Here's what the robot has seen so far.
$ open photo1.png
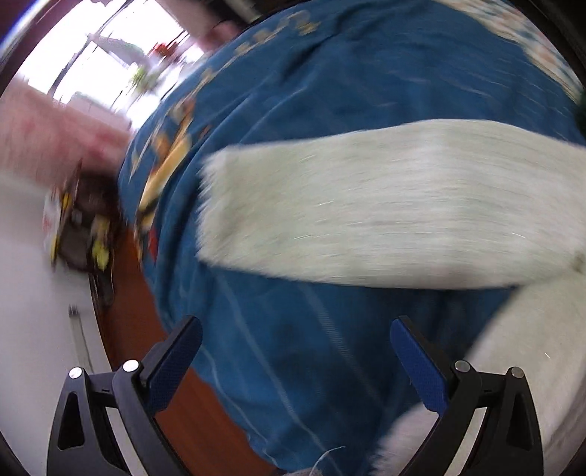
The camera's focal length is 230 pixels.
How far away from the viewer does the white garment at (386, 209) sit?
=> about 16.7 cm
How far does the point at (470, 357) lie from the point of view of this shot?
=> about 12.0 cm
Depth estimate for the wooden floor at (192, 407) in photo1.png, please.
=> about 80.8 cm
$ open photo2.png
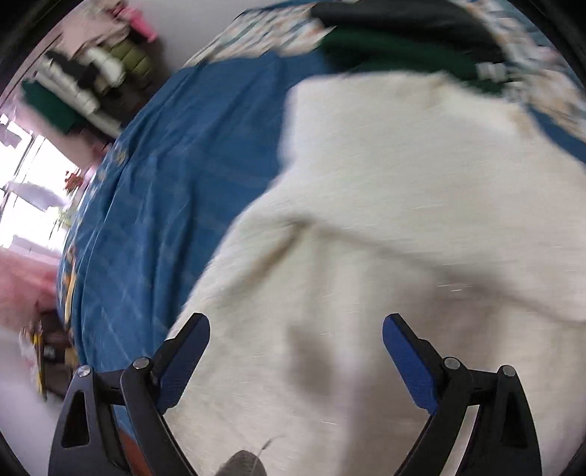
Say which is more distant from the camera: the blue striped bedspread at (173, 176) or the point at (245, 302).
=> the blue striped bedspread at (173, 176)
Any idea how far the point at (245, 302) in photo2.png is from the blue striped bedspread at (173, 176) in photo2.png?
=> about 26.0 cm
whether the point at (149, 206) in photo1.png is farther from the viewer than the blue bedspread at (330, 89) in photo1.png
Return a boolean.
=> true
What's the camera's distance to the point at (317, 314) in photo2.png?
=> about 17.5 cm
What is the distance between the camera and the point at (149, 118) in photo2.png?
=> about 46.8 cm
